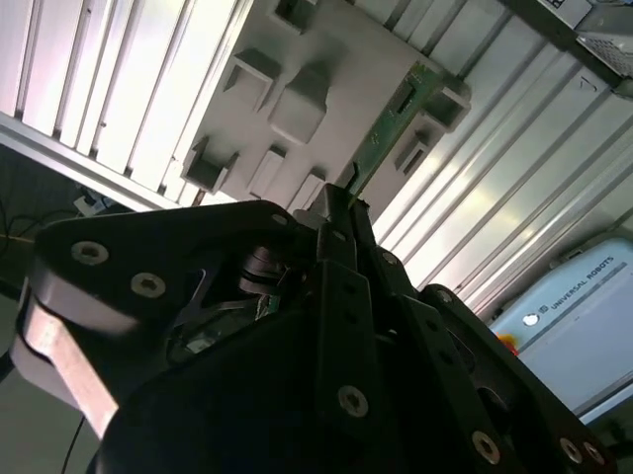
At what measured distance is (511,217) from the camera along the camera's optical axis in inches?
16.58

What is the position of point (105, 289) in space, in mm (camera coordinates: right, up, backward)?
(-36, -10, -68)

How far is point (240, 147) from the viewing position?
39.4 centimetres

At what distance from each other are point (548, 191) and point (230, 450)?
0.438 metres

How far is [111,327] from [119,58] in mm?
381

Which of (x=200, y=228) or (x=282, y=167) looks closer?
(x=200, y=228)

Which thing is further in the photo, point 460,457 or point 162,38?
point 162,38

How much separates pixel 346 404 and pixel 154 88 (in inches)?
15.45

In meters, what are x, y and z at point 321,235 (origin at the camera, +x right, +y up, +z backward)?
(0.002, 0.000, -0.118)

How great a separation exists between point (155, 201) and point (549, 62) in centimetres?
41.5

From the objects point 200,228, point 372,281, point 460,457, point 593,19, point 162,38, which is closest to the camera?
point 460,457

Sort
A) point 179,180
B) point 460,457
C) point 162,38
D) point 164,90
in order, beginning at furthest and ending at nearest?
point 179,180
point 164,90
point 162,38
point 460,457

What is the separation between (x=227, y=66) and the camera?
32.3 cm

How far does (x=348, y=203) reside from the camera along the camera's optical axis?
148mm

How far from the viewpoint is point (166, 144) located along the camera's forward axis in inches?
16.01

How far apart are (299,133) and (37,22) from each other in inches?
11.79

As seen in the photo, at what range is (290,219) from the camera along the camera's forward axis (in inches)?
4.64

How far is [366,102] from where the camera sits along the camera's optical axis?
36.5 cm

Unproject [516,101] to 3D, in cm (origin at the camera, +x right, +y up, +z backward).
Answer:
(18.7, 12.4, -36.0)

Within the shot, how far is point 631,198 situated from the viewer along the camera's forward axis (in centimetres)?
40.0

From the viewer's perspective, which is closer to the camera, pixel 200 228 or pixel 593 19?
pixel 200 228

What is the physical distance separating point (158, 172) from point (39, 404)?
4.709 feet

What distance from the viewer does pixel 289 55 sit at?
349mm
